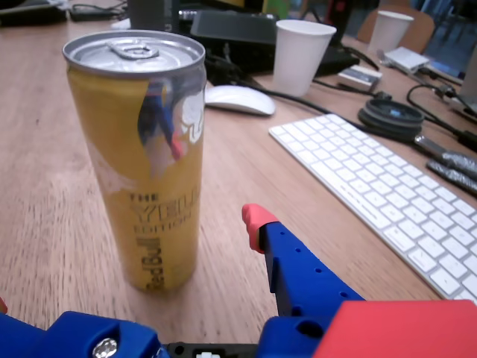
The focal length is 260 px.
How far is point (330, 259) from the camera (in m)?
0.21
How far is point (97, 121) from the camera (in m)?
0.10
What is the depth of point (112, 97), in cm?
9.3
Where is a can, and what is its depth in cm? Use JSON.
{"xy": [142, 156], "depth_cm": 11.0}
